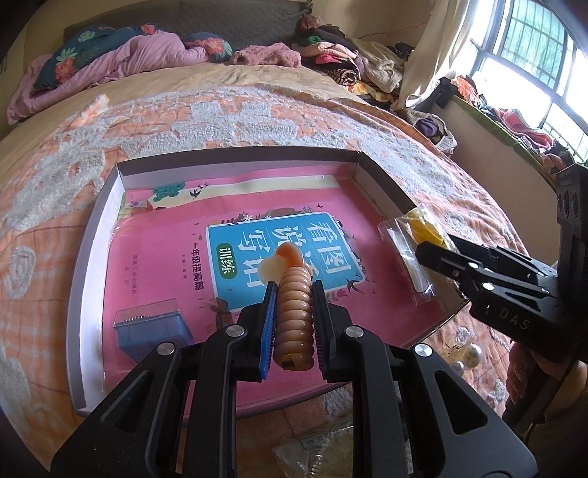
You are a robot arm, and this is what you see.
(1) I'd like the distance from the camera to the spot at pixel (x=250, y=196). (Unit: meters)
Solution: 0.228 m
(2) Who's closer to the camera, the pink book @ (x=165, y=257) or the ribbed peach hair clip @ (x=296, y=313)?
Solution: the ribbed peach hair clip
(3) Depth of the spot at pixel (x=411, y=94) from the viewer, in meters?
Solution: 1.227 m
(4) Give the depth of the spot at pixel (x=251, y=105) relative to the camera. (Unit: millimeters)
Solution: 441 mm
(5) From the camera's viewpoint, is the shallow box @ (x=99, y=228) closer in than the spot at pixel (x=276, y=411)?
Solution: nope
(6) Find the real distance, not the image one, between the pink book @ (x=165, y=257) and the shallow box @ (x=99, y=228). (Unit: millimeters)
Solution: 68 mm
